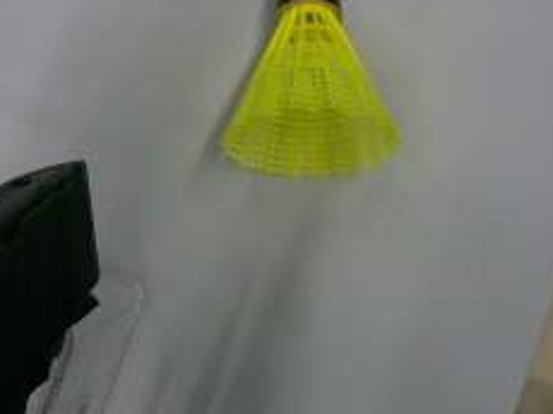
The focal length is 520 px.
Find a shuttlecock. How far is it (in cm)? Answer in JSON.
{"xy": [311, 92], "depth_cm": 18.0}
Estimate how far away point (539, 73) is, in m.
0.22
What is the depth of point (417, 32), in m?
0.22
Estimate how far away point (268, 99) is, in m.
0.18
